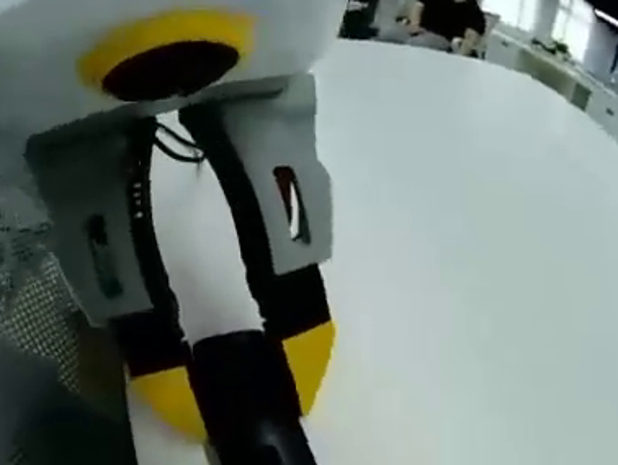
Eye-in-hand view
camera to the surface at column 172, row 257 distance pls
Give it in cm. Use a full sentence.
The camera sees the surface at column 172, row 257 at a depth of 21.1cm.

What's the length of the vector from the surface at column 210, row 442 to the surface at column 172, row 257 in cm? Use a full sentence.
The segment joining the surface at column 210, row 442 and the surface at column 172, row 257 has a length of 12.2cm.

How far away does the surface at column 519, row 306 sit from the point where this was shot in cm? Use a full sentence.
The estimated depth of the surface at column 519, row 306 from the camera is 20.5cm.

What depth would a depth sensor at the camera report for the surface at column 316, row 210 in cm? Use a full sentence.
Looking through the camera, the surface at column 316, row 210 is about 11.8cm away.

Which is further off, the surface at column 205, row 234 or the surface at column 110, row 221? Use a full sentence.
Of the two, the surface at column 205, row 234 and the surface at column 110, row 221, the farther is the surface at column 205, row 234.

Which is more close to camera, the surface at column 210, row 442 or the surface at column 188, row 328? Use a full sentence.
Between the surface at column 210, row 442 and the surface at column 188, row 328, the lens is nearest to the surface at column 210, row 442.

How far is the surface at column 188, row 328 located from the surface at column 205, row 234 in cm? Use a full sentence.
The surface at column 188, row 328 and the surface at column 205, row 234 sit about 7.3cm from each other.

